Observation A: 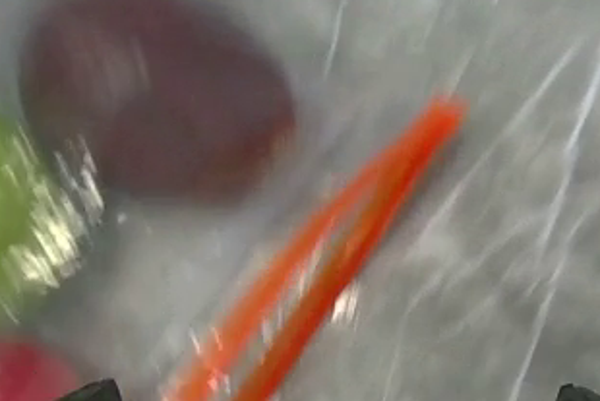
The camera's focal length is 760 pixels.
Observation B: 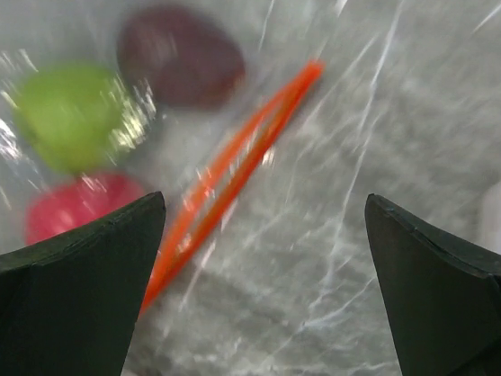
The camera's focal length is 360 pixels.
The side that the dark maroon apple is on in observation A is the left.
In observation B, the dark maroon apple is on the left.
